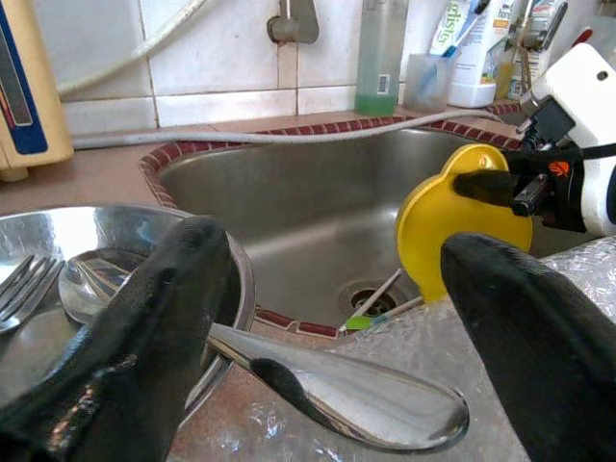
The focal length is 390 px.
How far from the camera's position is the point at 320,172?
499 mm

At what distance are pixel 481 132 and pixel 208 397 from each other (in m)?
0.51

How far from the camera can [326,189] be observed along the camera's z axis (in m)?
0.52

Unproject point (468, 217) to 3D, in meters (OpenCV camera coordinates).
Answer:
(0.122, -0.010, 0.301)

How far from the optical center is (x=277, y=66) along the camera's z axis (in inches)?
20.05

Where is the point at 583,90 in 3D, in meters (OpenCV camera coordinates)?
(0.158, -0.080, 0.223)

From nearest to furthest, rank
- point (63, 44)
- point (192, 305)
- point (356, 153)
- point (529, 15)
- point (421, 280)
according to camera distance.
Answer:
1. point (192, 305)
2. point (421, 280)
3. point (63, 44)
4. point (356, 153)
5. point (529, 15)

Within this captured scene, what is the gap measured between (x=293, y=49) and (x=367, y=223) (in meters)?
0.26

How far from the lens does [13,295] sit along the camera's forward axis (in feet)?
0.56

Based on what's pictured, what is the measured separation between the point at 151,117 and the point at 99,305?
1.125 ft

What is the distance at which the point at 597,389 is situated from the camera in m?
0.06

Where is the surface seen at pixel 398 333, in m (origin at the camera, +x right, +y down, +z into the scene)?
(0.032, 0.038, 0.142)

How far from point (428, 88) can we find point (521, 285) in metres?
0.56

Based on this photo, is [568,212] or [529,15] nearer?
[568,212]

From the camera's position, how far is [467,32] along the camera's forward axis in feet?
1.79

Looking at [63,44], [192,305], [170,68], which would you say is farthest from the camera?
[170,68]

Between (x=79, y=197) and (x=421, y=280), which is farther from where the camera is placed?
(x=421, y=280)

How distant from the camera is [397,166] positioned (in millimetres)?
557

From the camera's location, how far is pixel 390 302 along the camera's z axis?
0.45m

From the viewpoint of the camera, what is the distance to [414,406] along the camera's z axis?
90 millimetres

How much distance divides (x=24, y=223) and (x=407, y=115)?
0.52 metres

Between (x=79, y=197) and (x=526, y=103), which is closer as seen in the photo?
(x=526, y=103)

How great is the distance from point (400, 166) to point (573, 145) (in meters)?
0.32
